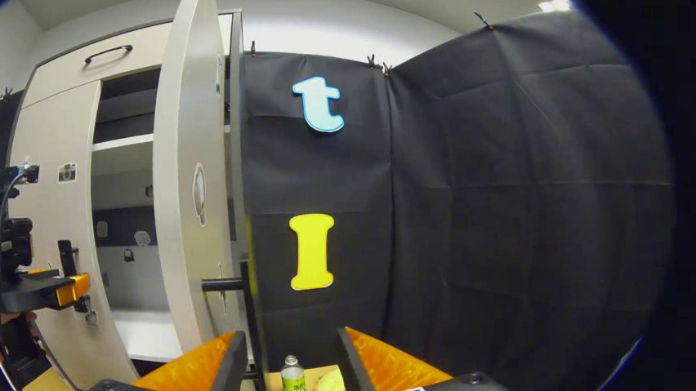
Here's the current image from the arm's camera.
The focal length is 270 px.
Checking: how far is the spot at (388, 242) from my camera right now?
The camera is 110.9 cm from the spot at (388, 242).

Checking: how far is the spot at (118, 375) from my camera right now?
The camera is 23.8 cm from the spot at (118, 375).

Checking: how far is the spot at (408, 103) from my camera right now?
The camera is 107.7 cm from the spot at (408, 103).

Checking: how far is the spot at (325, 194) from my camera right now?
The camera is 100.8 cm from the spot at (325, 194).

